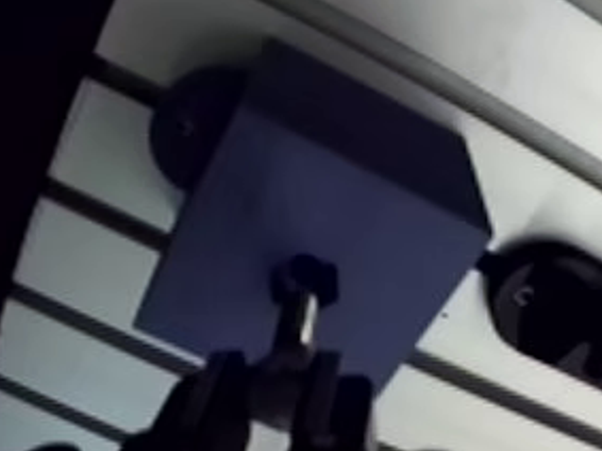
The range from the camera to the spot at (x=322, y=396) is 151 mm.
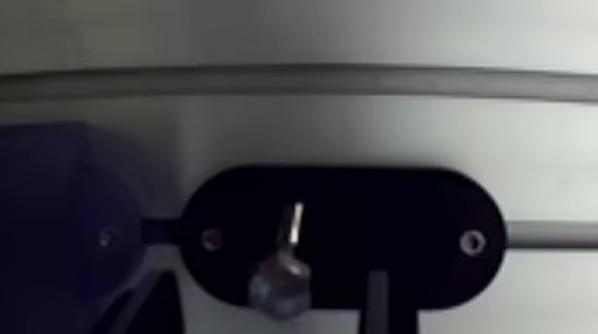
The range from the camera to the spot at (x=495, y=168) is 216 mm.
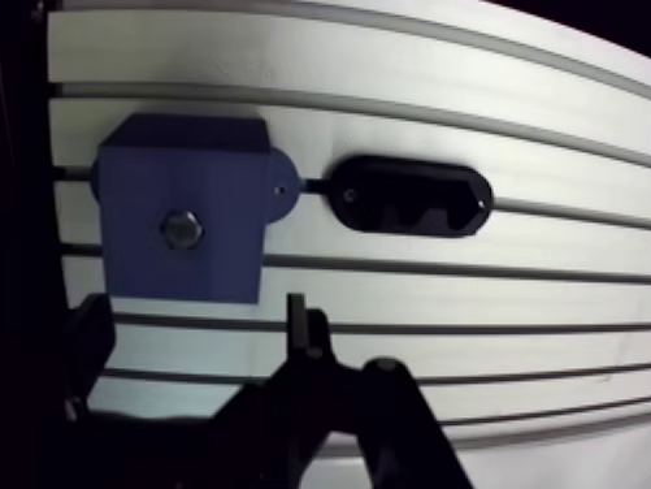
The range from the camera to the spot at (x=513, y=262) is 336 mm.
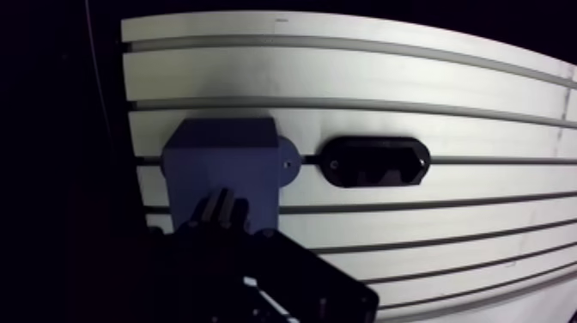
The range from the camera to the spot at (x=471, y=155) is 297 mm.
